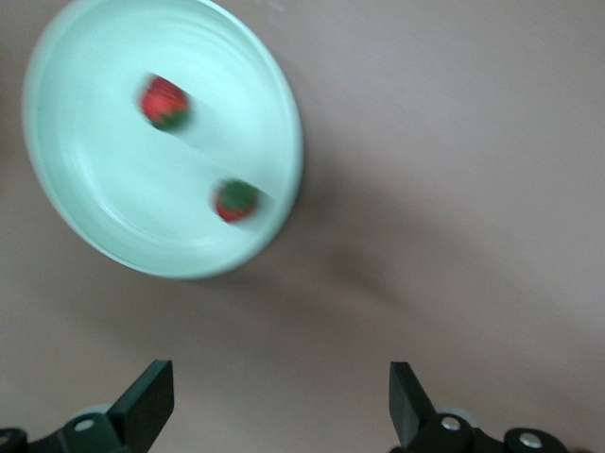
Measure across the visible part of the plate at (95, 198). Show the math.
Physical span ≈ 20.3 cm
Opposite edges: (25, 139), (302, 139)
Apparent span = 302 - 25 = 277 px
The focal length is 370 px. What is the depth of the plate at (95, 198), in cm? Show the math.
Distance = focal length × physical span / apparent span = 370 × 20.3 / 277 = 27.1 cm
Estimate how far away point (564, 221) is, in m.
0.258
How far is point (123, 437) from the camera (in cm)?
10.9
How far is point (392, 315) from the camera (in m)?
0.296
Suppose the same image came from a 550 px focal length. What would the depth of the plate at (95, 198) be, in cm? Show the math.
Distance = focal length × physical span / apparent span = 550 × 20.3 / 277 = 40.3 cm
